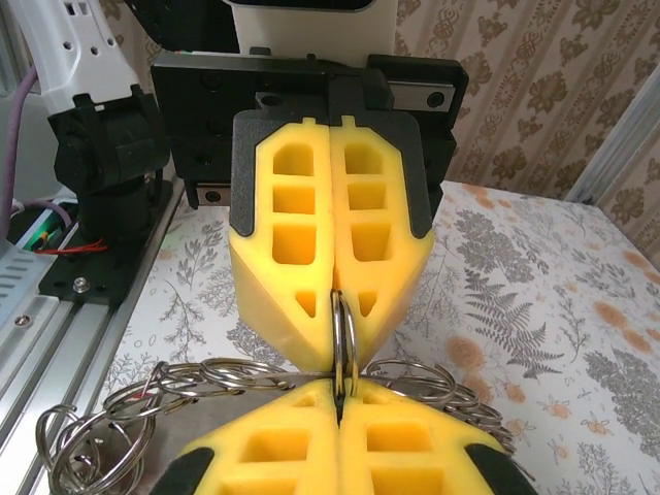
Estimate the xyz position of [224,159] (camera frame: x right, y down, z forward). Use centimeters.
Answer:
(-3.8, -3.1, 14.2)

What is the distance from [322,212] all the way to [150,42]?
64.0 centimetres

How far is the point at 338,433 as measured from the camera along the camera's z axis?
6.8 centimetres

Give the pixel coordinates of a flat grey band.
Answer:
(182,425)

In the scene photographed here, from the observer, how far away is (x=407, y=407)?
76mm

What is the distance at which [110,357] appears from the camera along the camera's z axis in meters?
0.325

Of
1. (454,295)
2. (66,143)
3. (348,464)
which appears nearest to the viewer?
(348,464)

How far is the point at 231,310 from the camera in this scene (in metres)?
0.385

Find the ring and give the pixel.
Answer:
(343, 329)

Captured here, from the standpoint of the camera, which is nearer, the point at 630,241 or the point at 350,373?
the point at 350,373

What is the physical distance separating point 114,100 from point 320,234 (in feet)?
1.030

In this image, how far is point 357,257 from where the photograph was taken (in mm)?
107

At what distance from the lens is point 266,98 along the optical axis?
118mm

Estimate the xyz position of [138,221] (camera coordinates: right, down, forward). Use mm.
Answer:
(-197, -26, 405)

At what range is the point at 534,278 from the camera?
52.7 centimetres

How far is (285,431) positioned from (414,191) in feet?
0.216

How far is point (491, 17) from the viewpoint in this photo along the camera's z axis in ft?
1.976

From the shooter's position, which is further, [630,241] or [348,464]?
[630,241]

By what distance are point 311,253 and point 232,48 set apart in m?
0.163
